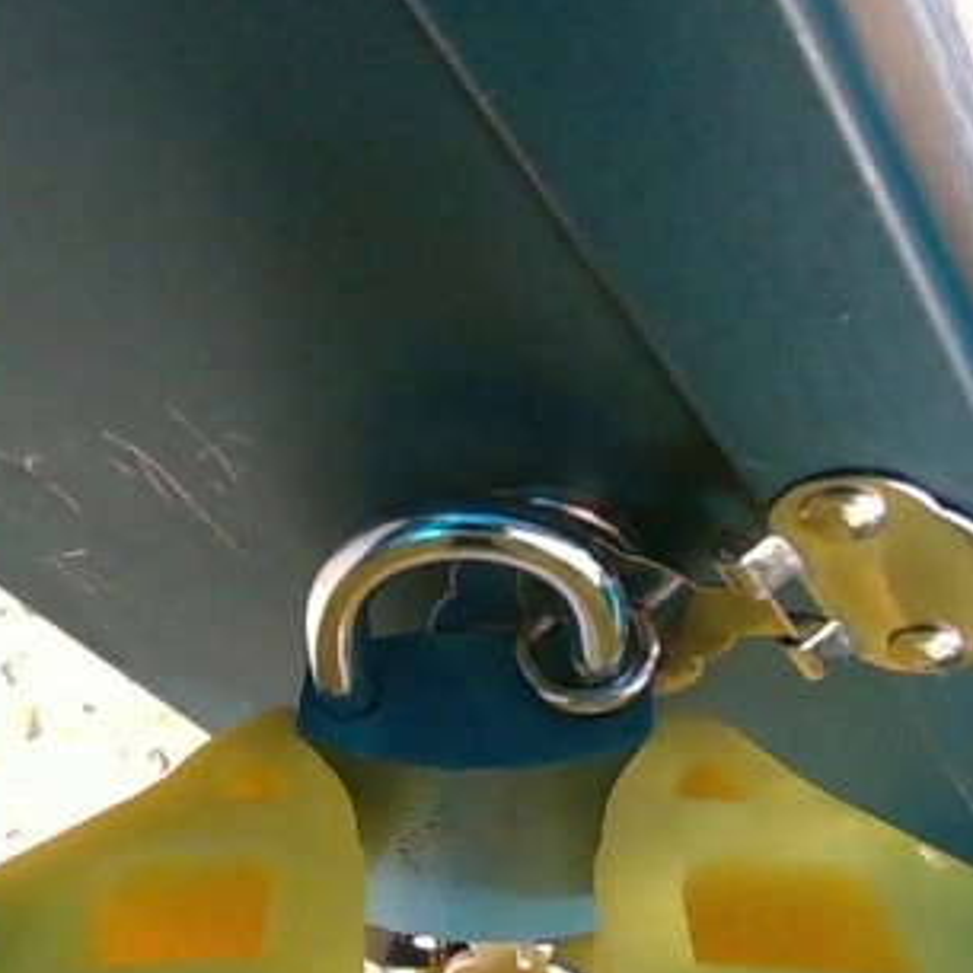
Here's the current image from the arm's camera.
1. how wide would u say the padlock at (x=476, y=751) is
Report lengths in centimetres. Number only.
2.3
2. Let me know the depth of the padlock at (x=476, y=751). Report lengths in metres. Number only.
0.080
